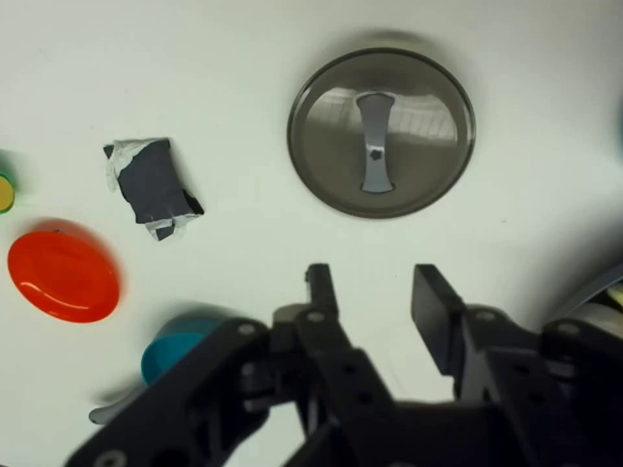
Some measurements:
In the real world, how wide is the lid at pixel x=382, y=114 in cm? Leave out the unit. 11.3
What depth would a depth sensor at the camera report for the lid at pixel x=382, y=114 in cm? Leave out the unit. 28.8
